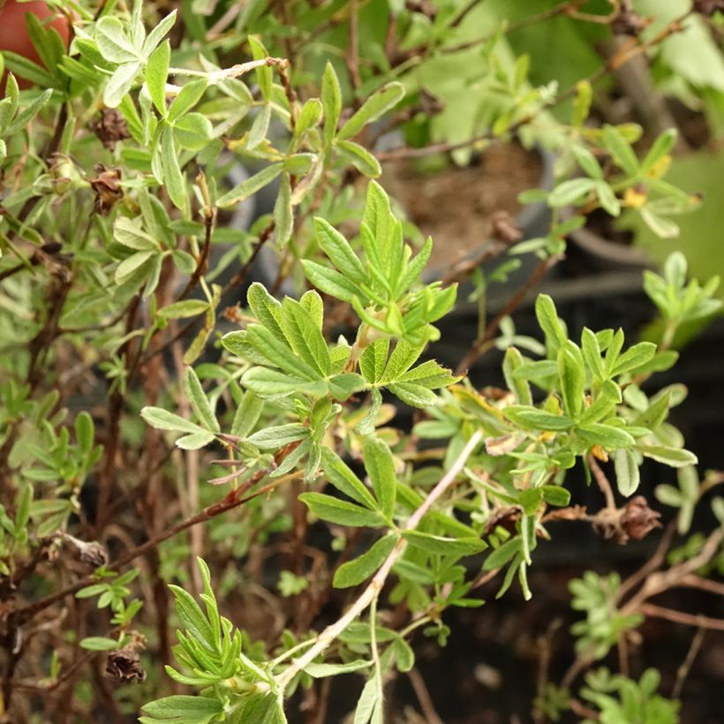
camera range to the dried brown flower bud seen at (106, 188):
40 centimetres
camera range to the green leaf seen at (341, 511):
39 centimetres
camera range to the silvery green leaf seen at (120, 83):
35 centimetres
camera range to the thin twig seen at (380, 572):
39 centimetres
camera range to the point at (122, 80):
35 centimetres
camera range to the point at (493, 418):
44 centimetres
